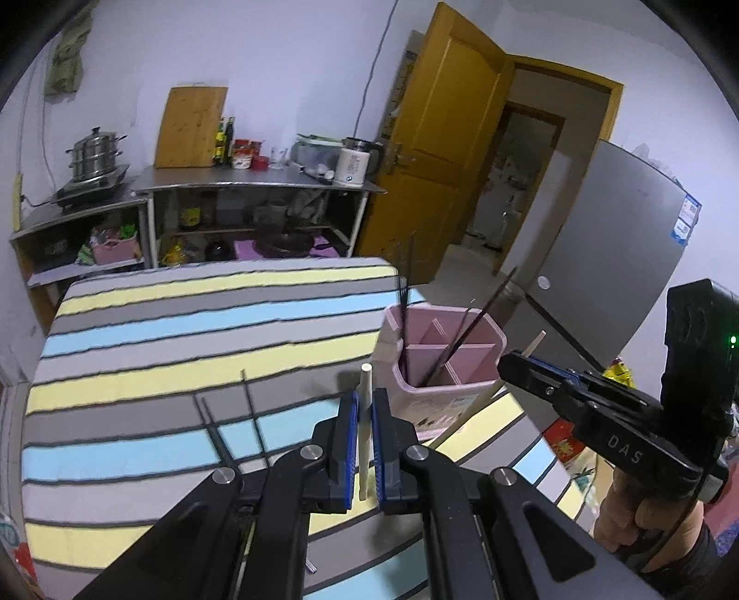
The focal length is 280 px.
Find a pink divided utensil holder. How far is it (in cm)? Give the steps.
Pixel: (470, 371)
Opposite edges: (430, 426), (443, 306)
Size in pixels = sqrt((443 - 430)^2 + (426 - 306)^2) = 121 px
Physical size ≈ 14.7 cm
Depth = focal length * physical size / size in pixels = 280 * 14.7 / 121 = 34.0 cm
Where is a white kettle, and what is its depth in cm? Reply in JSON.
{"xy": [352, 165], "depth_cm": 116.7}
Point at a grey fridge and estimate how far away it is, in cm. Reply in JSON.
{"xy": [601, 246], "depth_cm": 74.6}
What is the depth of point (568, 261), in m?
0.880
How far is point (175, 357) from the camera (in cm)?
32.5
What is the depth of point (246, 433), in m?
0.284
